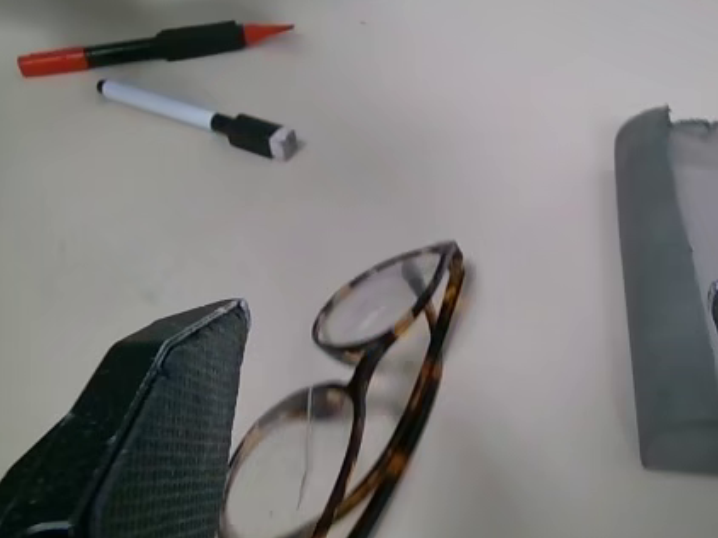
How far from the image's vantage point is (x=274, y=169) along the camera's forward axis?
11.78 inches

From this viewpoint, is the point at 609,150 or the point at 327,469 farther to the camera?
the point at 609,150

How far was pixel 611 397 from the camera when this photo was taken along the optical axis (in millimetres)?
212

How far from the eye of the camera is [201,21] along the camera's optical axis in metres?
0.398

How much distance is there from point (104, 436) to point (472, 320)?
18.2cm

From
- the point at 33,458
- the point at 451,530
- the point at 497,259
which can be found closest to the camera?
the point at 33,458

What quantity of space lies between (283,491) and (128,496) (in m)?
0.136

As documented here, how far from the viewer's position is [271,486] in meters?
0.195

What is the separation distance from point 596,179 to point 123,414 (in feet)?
0.860

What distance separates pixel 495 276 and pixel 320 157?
0.103 meters

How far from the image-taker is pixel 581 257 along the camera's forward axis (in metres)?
0.256

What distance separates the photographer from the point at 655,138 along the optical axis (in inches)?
10.21

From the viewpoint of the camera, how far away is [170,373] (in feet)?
0.245

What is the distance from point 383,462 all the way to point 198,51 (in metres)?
0.258

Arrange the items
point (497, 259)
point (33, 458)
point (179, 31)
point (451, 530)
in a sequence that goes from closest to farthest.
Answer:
point (33, 458)
point (451, 530)
point (497, 259)
point (179, 31)

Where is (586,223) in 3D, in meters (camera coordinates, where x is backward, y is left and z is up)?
(-0.270, -0.094, 0.019)

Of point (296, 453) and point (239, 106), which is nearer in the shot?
point (296, 453)

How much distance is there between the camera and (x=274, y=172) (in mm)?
297

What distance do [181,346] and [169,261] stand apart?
0.621 ft

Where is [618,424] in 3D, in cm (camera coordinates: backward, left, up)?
(-20.4, -8.2, -4.9)

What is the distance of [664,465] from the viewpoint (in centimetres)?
18.9

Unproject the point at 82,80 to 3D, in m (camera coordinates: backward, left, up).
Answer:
(-0.354, 0.141, 0.096)

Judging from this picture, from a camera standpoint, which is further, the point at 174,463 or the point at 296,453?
the point at 296,453
